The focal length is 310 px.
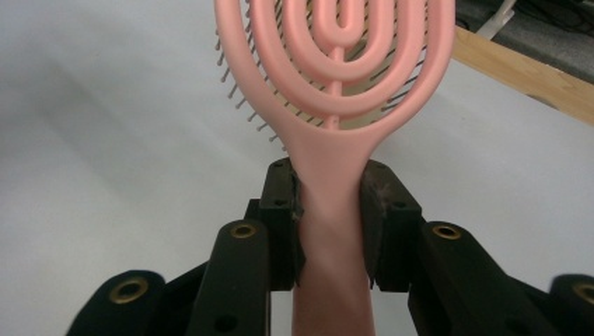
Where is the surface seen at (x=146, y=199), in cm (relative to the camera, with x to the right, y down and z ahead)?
(-11.1, 2.4, 22.5)

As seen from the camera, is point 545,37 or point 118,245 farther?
point 545,37

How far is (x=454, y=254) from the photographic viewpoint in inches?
2.43

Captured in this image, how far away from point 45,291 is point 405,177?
0.261m

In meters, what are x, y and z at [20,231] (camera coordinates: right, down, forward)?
(-0.191, 0.044, 0.209)

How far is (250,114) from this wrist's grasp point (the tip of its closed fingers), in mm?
176

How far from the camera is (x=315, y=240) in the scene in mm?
78

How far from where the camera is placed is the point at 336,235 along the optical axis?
77 mm

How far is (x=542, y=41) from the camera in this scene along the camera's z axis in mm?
1377

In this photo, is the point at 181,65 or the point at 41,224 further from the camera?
the point at 181,65

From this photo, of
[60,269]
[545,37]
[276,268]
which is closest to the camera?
[276,268]

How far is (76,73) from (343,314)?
33.6 centimetres

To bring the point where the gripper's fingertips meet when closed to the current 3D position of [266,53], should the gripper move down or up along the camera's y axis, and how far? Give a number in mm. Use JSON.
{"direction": "up", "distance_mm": 36}

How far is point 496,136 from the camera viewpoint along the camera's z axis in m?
0.271

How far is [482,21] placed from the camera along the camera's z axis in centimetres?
144.3

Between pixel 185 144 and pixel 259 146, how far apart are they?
0.201 feet

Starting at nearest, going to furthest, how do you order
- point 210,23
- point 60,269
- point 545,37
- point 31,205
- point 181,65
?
1. point 60,269
2. point 31,205
3. point 181,65
4. point 210,23
5. point 545,37

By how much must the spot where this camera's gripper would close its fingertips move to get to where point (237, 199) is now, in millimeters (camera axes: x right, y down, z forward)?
(-53, 17, 116)

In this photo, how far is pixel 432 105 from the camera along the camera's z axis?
0.287 m

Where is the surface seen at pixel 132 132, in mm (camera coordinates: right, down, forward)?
(-139, -30, 257)

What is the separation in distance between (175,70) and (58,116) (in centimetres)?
10.8

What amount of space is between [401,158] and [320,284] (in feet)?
0.653

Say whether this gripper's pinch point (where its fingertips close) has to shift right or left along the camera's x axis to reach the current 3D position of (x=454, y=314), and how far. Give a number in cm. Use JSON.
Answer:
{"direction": "right", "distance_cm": 1.8}

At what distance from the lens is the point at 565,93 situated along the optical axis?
0.332 meters

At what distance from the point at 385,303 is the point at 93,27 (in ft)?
1.279

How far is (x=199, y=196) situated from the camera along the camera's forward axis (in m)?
0.228

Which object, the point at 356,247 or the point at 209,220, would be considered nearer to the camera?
the point at 356,247
